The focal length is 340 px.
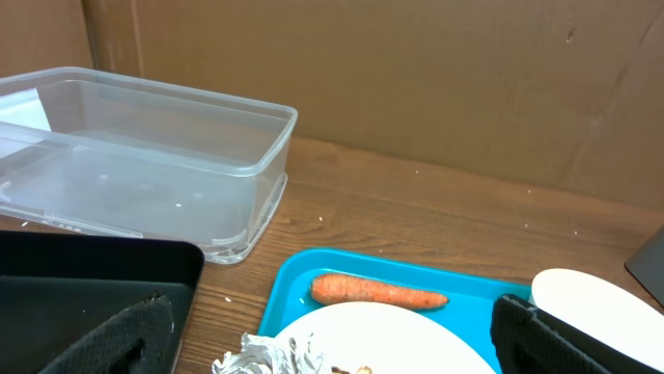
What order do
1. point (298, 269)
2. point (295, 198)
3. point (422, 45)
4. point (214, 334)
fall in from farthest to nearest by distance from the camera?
point (422, 45)
point (295, 198)
point (298, 269)
point (214, 334)

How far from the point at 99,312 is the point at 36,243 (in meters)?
0.07

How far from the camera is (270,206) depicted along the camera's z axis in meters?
0.40

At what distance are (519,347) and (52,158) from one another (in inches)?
14.31

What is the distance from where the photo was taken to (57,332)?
9.40 inches

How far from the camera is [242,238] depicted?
325 mm

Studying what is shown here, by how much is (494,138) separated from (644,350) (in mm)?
384

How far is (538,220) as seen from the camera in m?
0.49

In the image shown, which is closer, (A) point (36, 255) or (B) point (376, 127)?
(A) point (36, 255)

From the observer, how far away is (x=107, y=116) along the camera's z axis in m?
0.46

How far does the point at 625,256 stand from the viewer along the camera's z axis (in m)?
0.45

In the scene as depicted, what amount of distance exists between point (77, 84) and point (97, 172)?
0.747 ft

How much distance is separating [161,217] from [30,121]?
0.753 ft

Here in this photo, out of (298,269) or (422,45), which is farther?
(422,45)

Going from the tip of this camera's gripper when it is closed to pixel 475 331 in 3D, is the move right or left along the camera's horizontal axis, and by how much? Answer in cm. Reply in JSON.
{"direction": "right", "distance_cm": 12.9}

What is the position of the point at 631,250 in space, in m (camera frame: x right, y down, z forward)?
(0.413, 0.087, 0.462)

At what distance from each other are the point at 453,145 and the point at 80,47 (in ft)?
2.18

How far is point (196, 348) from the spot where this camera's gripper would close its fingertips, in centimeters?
20.2

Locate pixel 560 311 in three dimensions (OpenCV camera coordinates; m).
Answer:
(0.184, 0.100, 0.270)

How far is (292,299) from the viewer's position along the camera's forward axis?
29.8 cm

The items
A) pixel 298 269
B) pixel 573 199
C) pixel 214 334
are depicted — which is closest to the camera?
pixel 214 334

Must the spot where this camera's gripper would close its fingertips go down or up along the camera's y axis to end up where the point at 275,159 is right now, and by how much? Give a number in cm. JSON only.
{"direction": "up", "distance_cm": 6.1}

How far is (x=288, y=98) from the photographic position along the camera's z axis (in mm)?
588

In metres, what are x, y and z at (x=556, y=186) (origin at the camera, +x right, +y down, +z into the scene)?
(0.403, -0.003, 0.604)

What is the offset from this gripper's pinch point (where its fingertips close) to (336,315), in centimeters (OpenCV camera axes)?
(0.4, 6.8, 17.6)

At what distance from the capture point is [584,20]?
47.6cm

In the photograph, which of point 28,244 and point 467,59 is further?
point 467,59
